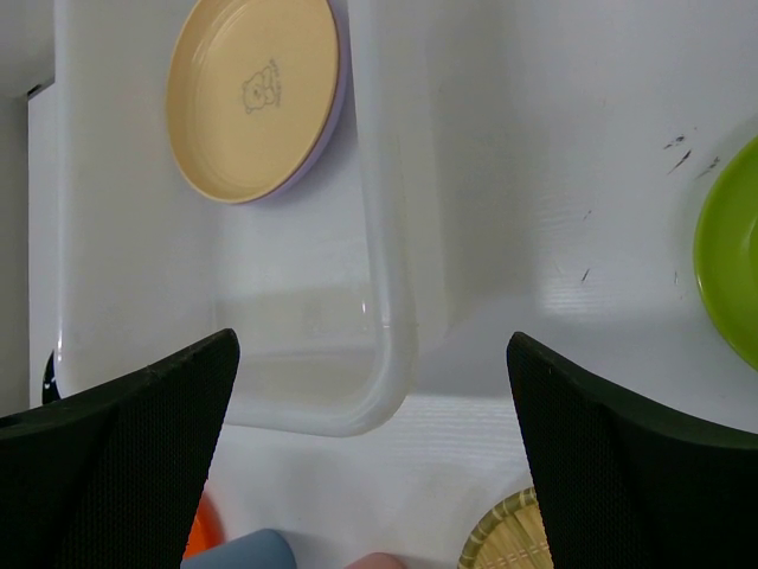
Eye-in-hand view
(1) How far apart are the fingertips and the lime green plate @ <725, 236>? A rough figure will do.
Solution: Estimated at 20 cm.
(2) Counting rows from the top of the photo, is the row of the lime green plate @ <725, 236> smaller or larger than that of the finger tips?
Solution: The row number is smaller for the lime green plate @ <725, 236>.
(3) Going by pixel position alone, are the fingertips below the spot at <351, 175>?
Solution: Yes.
